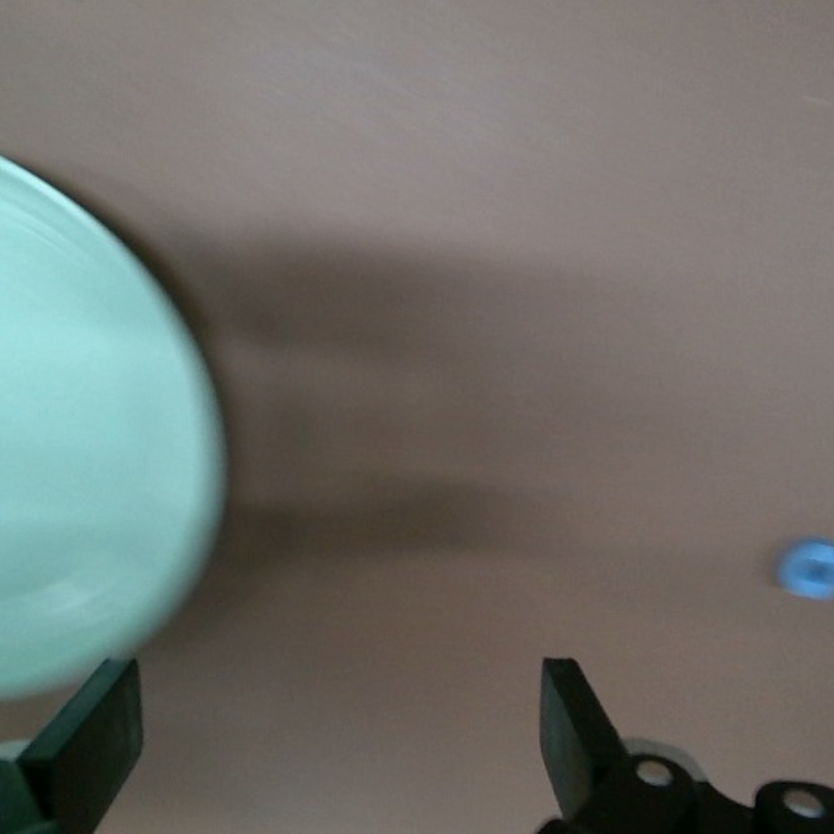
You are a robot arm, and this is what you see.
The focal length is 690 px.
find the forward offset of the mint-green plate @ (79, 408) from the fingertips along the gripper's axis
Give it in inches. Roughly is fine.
3 in
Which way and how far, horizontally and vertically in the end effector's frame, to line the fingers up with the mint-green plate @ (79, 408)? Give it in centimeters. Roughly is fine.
Left by 10 cm, up by 6 cm
